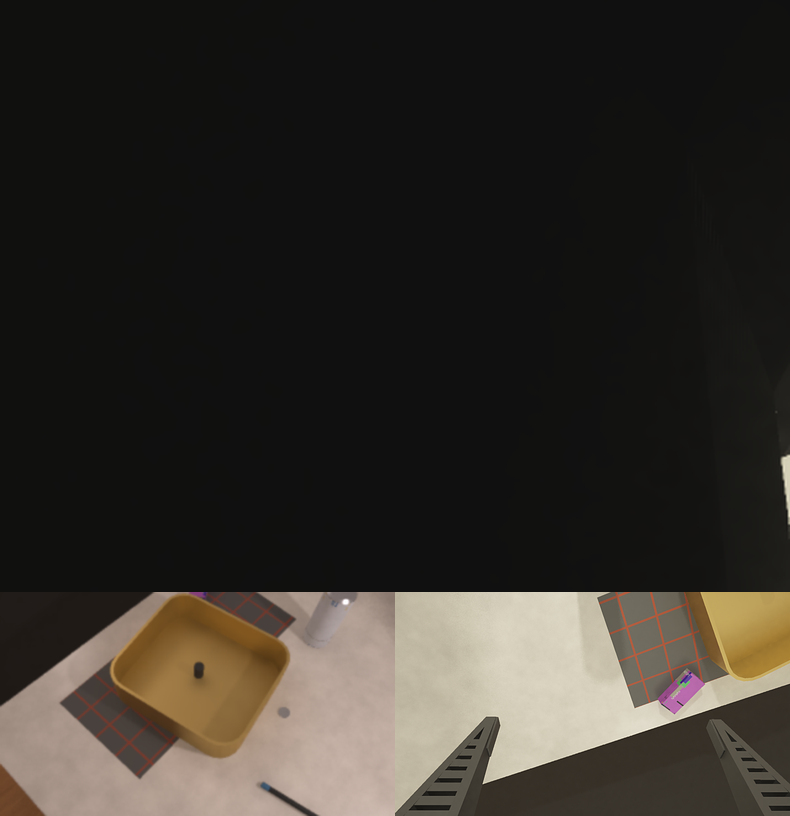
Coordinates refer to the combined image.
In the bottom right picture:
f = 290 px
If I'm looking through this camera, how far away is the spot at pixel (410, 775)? The depth is 553 millimetres.
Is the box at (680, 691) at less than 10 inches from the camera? Nope.
